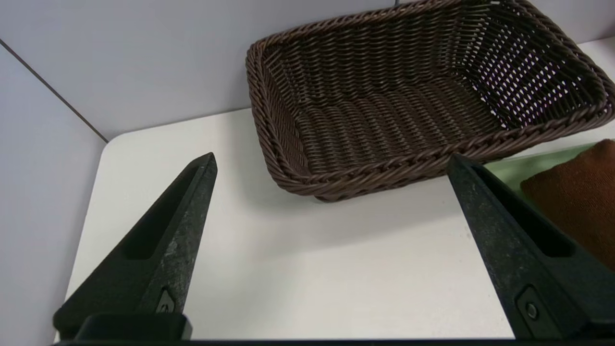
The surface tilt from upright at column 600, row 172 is 61°.
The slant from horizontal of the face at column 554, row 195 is 74°.
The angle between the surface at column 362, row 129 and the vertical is 89°.
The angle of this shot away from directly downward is 33°.
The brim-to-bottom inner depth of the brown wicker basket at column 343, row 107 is 3.7 inches.
